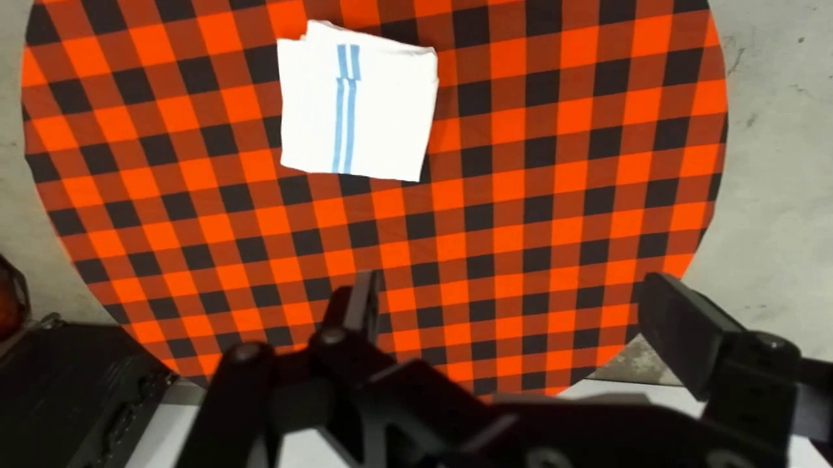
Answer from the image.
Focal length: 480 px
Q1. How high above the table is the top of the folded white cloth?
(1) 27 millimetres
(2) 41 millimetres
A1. 2

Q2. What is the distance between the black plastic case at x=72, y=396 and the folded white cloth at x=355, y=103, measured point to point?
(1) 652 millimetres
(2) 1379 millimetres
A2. 2

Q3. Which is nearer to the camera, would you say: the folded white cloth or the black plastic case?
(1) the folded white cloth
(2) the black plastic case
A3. 1

